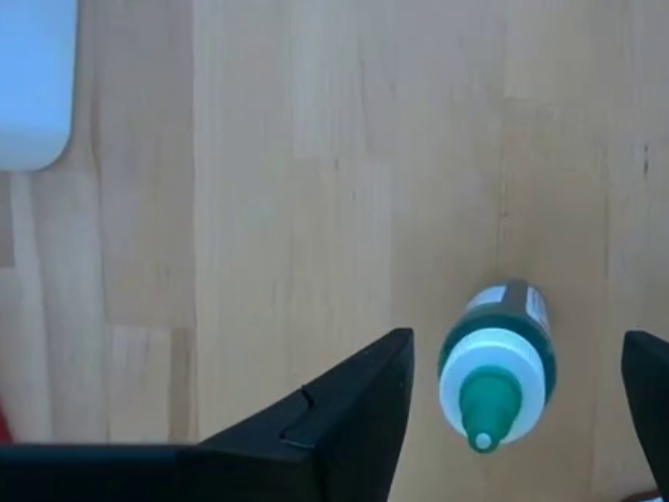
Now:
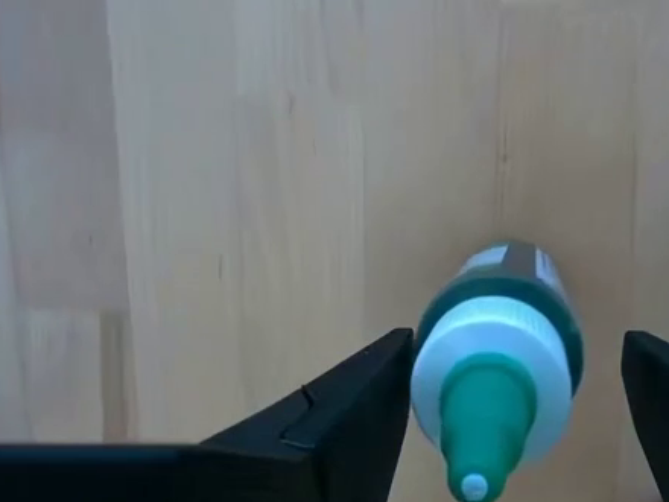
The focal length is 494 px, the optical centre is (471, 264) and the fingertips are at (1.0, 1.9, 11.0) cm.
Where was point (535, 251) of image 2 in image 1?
[527, 287]
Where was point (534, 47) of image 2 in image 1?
[529, 129]
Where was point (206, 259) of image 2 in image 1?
[260, 287]
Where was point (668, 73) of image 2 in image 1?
[633, 152]
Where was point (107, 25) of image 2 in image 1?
[193, 99]
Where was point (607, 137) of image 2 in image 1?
[585, 200]
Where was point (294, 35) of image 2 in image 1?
[341, 111]
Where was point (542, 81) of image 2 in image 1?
[535, 155]
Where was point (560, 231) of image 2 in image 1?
[547, 271]
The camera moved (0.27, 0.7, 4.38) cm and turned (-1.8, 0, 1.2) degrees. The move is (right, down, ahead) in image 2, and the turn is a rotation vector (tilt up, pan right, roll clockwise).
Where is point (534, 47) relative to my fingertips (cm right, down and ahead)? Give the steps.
Match in image 1: (529, 129)
Lens distortion: small
Corrected for the turn = (529, 129) rotated by (1.8, 0, -1.2) degrees = (527, 111)
Shift in y = 111 - 47 = 64 px
Pixels from centre = 111 - 264 = -153 px
Depth = (focal length · move down - pixels from centre · move ahead) / shift = (494 · 0.7 - (-153) · 4.38) / 64 = (345.8 - (-670.14)) / 64 = 1015.94 / 64 = 15.9 cm
Right of the camera = (x - centre x) · depth / focal length = (534 - 471) · 15.9 / 494 = 2.0 cm
Down from the camera = (y - centre y) · depth / focal length = (47 - 264) · 15.9 / 494 = -7.0 cm
From the fingertips = (right, down, depth) - fingertips = (2.0, -7.0, 15.9) - (1.0, 1.9, 11.0) = (1.0, -8.9, 4.9) cm
Between the fingers? no
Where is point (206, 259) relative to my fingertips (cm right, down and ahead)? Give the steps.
Match in image 1: (260, 287)
Lens distortion: small
Corrected for the turn = (260, 287) rotated by (1.8, 0, -1.2) degrees = (261, 276)
Shift in x = 261 - 206 = 55 px
Pixels from centre = 261 - 471 = -210 px
Depth = (focal length · move right - pixels from centre · move ahead) / shift = (494 · 0.27 - (-210) · 4.38) / 55 = (133.38 - (-919.8)) / 55 = 1053.18 / 55 = 19.1 cm
Right of the camera = (x - centre x) · depth / focal length = (206 - 471) · 19.1 / 494 = -10.2 cm
Down from the camera = (y - centre y) · depth / focal length = (259 - 264) · 19.1 / 494 = -0.2 cm
From the fingertips = (right, down, depth) - fingertips = (-10.2, -0.2, 19.1) - (1.0, 1.9, 11.0) = (-11.2, -2.1, 8.1) cm
Between the fingers? no
